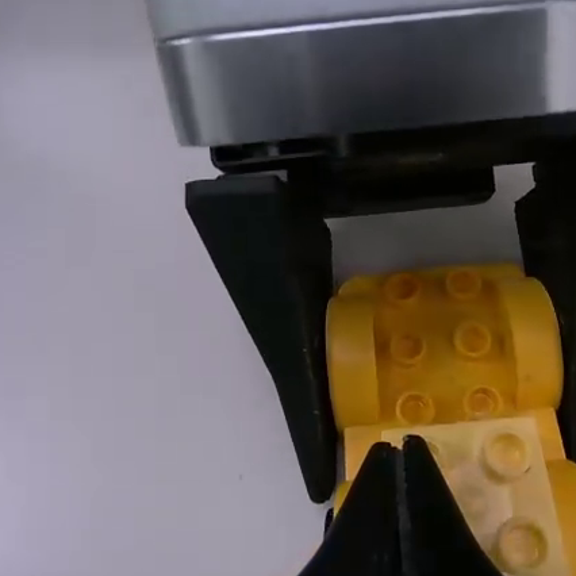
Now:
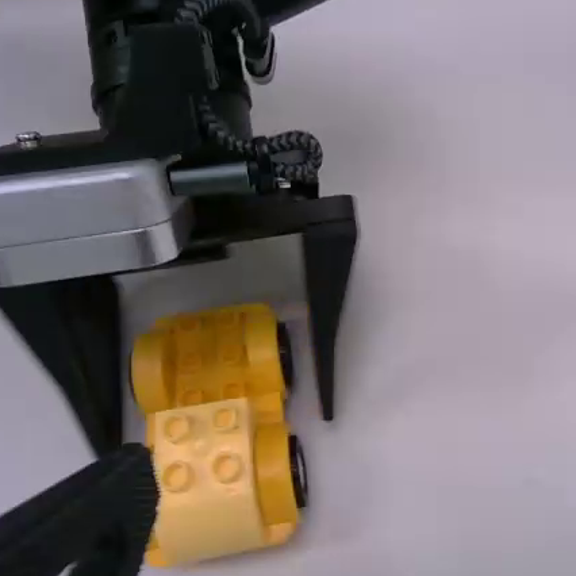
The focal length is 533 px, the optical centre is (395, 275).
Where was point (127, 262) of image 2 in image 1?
moved
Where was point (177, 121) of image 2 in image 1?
moved
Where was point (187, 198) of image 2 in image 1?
moved
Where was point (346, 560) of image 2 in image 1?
out of view
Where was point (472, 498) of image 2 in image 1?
out of view
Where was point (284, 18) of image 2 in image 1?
moved
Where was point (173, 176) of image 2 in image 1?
moved
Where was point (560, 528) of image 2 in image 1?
out of view
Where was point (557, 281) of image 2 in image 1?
out of view
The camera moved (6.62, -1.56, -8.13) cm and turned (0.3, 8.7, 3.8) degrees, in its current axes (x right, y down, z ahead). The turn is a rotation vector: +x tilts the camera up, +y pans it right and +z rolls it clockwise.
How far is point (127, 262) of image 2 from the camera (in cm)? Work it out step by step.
In image 1: it moved, so can't triangulate
Estimated depth ≈ 13.8 cm
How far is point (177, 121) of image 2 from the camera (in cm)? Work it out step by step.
In image 1: it moved, so can't triangulate
Estimated depth ≈ 14.1 cm
